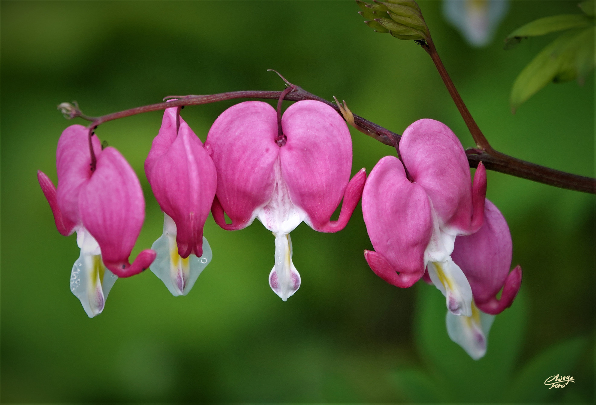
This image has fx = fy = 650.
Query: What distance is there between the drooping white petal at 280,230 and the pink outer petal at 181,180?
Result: 1.9 centimetres
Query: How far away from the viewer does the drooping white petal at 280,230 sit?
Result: 10.9 centimetres
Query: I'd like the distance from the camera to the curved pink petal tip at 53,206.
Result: 11.0 centimetres
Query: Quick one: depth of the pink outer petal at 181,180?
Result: 10.1 centimetres
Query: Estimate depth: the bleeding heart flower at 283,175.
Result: 10.5 centimetres
